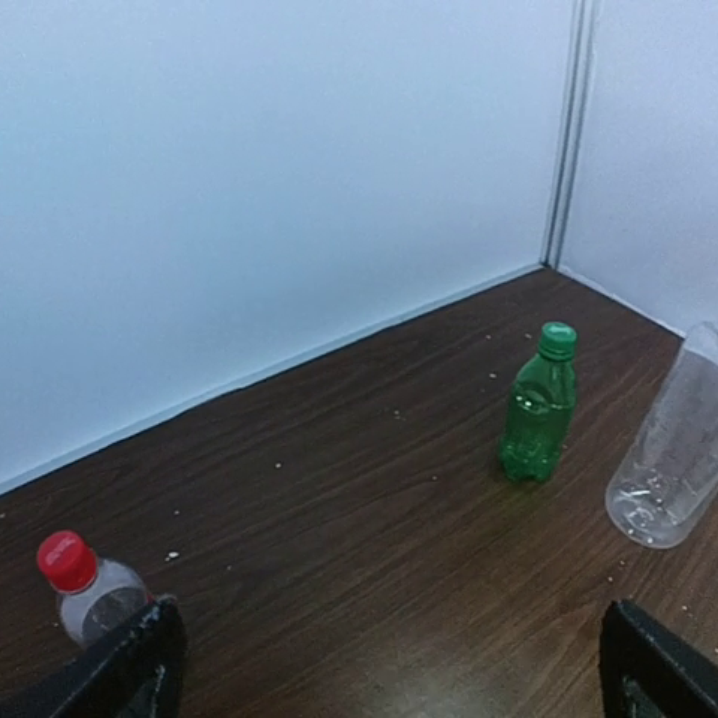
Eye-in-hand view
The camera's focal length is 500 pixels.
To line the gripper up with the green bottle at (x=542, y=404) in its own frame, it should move 127 mm right and 106 mm down.
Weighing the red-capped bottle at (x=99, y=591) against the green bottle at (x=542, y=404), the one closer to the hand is the red-capped bottle.
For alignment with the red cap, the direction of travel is left.
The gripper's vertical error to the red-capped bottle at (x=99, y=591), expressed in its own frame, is 124 mm down.
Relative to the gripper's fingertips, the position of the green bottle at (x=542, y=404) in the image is higher.
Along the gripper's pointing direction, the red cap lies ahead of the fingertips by 91 mm.
